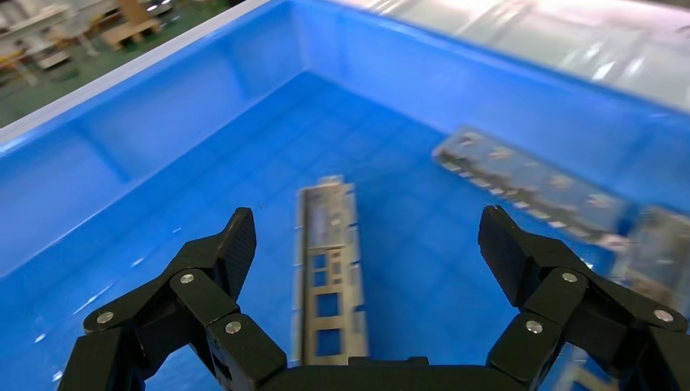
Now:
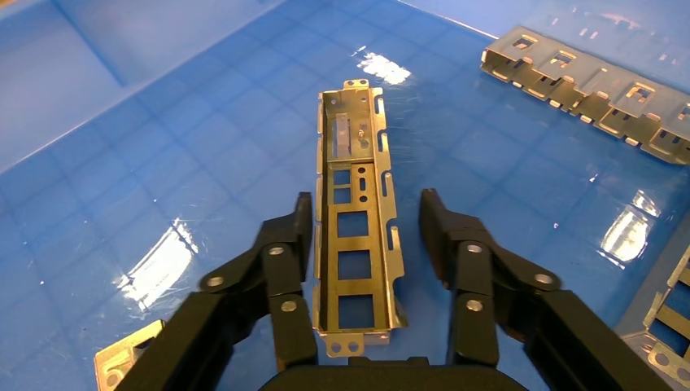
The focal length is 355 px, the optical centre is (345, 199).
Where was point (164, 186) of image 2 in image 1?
hidden
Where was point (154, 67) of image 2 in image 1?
[152, 162]
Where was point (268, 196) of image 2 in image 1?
[258, 282]
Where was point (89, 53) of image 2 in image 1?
[97, 157]
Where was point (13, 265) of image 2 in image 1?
[23, 358]
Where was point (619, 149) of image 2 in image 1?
[549, 230]
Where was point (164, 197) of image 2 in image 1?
hidden
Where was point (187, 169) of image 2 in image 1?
hidden
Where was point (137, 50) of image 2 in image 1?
[139, 150]
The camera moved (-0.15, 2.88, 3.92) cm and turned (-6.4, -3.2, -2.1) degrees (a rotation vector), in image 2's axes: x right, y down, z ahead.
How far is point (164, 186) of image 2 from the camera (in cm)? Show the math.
In image 1: hidden, so can't triangulate
Depth by eye ≈ 21.9 cm
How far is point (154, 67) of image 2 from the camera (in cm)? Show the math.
In image 1: (152, 162)
Lens distortion: small
Corrected for the turn = (152, 162) rotated by (6.4, 3.2, 2.1) degrees = (176, 116)
Parallax in y = 116 - 67 = 49 px
Pixels from centre = 116 - 199 = -83 px
Depth = (focal length × move down - pixels from centre × move ahead) / parallax = (355 × 2.88 - (-83) × 3.92) / 49 = (1022.4 - (-325.36)) / 49 = 1347.76 / 49 = 27.5 cm
